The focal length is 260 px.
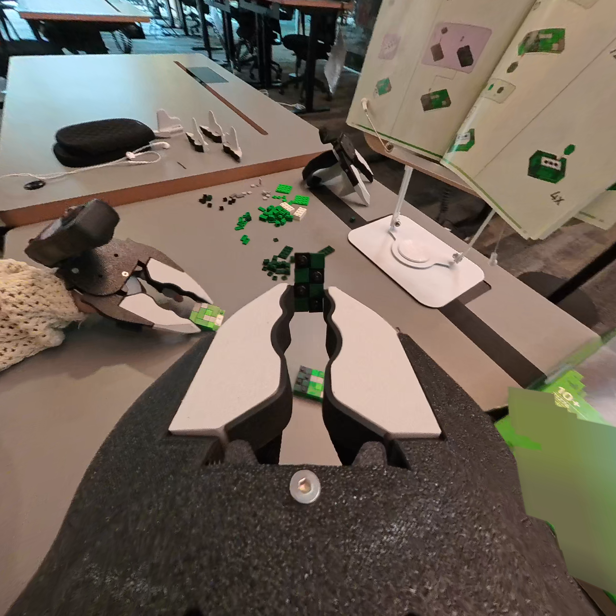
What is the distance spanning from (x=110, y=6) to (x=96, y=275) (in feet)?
10.122

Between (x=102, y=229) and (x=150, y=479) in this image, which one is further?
(x=102, y=229)

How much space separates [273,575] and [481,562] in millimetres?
33

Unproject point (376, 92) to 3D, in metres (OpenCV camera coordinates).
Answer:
(0.102, -0.320, 0.384)

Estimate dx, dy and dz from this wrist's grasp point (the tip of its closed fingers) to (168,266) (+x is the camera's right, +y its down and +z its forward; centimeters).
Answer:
(-17.8, -4.4, 18.8)

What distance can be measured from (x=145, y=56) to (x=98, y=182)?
116.4 centimetres

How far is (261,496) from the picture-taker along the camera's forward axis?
48 mm

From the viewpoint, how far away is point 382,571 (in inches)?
1.57

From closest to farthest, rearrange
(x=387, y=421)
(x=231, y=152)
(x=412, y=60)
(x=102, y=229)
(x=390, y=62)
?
(x=387, y=421) → (x=102, y=229) → (x=412, y=60) → (x=390, y=62) → (x=231, y=152)

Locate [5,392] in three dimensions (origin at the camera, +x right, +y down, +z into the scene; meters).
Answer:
(-0.344, 0.096, 0.294)

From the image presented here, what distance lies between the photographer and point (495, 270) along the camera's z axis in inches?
19.19

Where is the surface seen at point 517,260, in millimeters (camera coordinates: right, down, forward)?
(1282, -288, 1585)

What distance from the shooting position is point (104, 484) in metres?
0.053

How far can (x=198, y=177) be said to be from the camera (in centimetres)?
56.8

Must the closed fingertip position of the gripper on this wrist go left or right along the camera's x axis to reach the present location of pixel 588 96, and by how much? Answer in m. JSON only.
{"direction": "right", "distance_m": 0.270}

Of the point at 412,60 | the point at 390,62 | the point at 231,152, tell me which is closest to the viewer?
the point at 412,60

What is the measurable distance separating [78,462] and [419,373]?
34.8 cm

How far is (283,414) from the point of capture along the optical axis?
7.2 centimetres

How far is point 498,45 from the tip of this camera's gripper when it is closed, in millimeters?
372

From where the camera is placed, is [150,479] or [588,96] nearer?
[150,479]

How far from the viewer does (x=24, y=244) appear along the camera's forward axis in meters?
0.436

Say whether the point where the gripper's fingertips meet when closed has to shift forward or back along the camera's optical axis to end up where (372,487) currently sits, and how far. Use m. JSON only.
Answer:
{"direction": "back", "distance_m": 0.094}

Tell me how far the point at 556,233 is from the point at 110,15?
3417 millimetres

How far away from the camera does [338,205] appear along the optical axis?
58.6 centimetres

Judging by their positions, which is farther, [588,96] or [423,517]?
[588,96]

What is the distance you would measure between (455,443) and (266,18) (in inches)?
177.68

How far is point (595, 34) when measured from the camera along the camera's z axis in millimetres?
235
